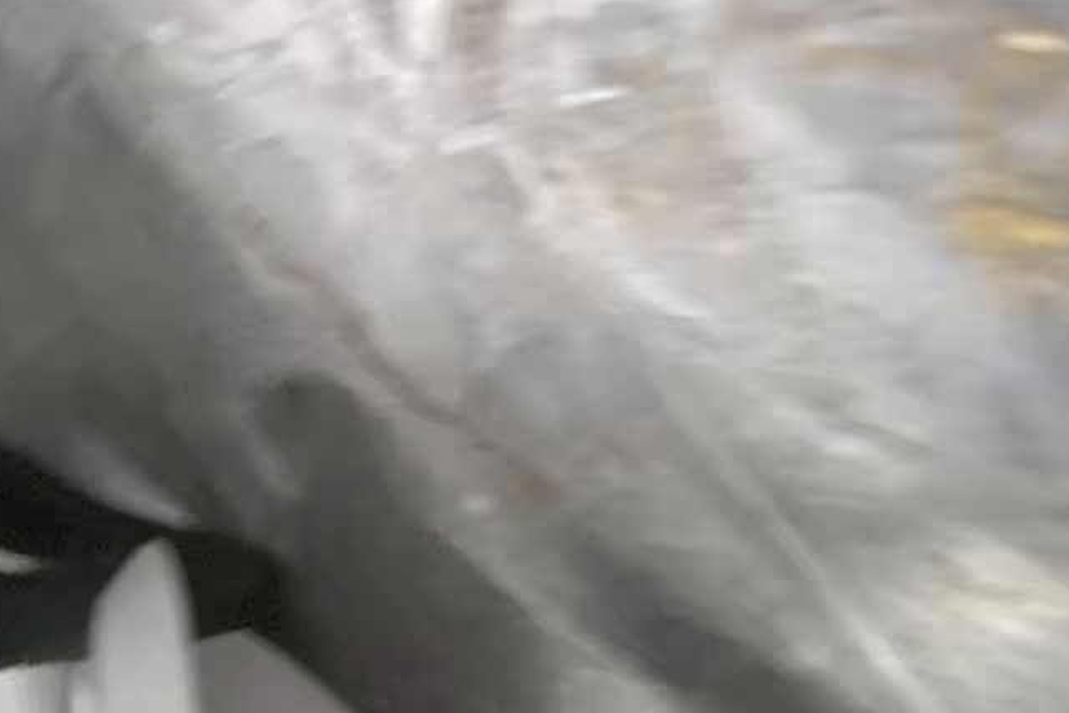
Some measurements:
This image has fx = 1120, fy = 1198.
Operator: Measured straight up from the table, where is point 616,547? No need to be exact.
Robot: Around 0 inches
